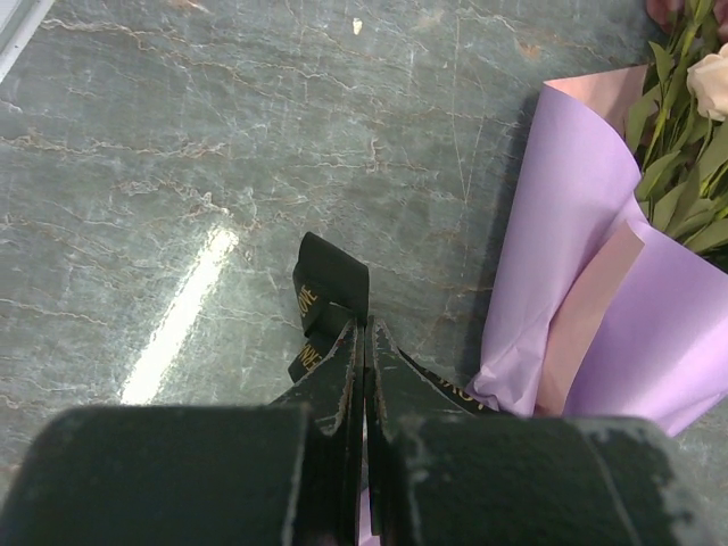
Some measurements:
Please report the distance between the lens and pixel 284,113.
a) 0.149 m
b) 0.281 m
c) 1.006 m
d) 0.532 m
b

Please report the distance between the lens and pixel 513,279.
a) 0.119 m
b) 0.259 m
b

Please report the distance between the lens and pixel 521,258.
a) 0.257 m
b) 0.034 m
c) 0.131 m
d) 0.067 m
a

Please report the distance between the lens and pixel 619,328.
a) 0.381 m
b) 0.247 m
b

Please report the distance between the lens and pixel 102,224.
a) 0.399 m
b) 0.260 m
b

Please report the distance between the lens and pixel 545,121.
a) 0.265 m
b) 0.471 m
a

